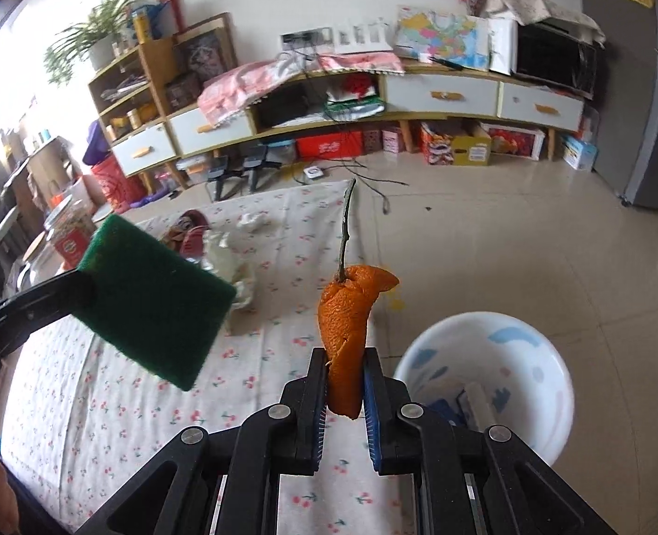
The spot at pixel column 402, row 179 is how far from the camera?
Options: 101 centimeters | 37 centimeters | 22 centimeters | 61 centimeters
101 centimeters
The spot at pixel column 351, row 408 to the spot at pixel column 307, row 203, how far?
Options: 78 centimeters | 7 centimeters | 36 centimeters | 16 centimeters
36 centimeters
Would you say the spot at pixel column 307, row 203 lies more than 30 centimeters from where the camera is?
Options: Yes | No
Yes
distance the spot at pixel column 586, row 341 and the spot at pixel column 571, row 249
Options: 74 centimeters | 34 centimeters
34 centimeters
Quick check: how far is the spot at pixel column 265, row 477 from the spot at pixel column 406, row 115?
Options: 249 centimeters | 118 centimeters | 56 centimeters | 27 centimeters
118 centimeters
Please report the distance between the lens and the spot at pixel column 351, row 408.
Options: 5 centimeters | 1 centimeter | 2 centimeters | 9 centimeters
9 centimeters
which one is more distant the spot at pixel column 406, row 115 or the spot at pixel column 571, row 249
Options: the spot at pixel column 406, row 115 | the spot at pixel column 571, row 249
the spot at pixel column 406, row 115
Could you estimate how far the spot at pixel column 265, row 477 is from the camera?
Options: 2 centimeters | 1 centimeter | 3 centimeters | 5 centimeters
5 centimeters
